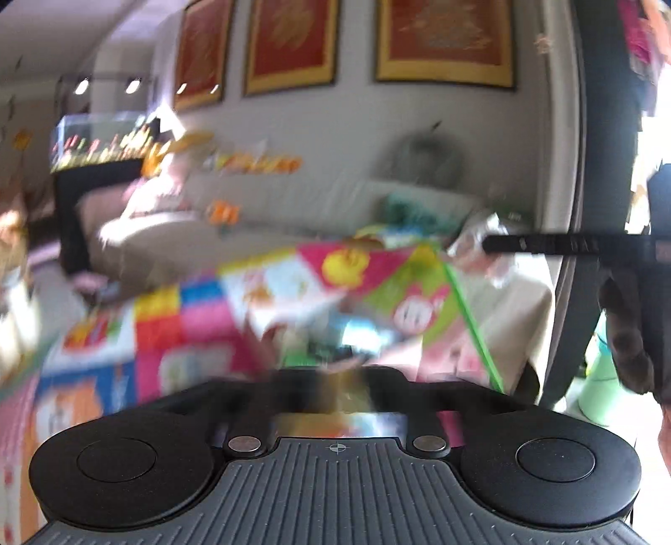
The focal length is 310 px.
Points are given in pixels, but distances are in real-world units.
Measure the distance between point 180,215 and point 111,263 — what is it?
516 millimetres

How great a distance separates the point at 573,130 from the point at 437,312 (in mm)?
704

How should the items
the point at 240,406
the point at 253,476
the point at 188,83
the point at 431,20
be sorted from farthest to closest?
the point at 188,83, the point at 431,20, the point at 240,406, the point at 253,476

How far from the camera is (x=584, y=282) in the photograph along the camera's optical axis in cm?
84.0

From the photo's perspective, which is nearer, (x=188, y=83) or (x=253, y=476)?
(x=253, y=476)

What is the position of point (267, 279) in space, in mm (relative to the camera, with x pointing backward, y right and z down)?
(-658, -148, 8)

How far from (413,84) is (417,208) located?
2.219ft

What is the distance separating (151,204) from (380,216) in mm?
1457

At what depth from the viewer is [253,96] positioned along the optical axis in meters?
1.698

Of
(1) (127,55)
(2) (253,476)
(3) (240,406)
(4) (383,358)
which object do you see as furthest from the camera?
(1) (127,55)

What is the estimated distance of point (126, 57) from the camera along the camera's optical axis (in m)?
2.322

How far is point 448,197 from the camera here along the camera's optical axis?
3.788ft

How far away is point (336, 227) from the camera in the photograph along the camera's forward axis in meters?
1.378

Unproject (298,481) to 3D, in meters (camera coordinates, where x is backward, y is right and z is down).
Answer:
(-0.051, -0.007, 0.040)

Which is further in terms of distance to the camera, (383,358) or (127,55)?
(127,55)

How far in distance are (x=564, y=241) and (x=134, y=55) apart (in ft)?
12.948

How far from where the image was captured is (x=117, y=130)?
186.5 cm

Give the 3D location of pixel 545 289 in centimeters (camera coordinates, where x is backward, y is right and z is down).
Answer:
(-50.5, 39.9, 2.6)

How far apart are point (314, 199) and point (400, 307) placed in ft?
3.134

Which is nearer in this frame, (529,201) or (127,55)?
(529,201)

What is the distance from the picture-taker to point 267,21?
4.798 ft

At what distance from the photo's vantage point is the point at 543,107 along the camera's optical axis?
730 millimetres

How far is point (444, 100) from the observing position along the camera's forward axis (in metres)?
1.206
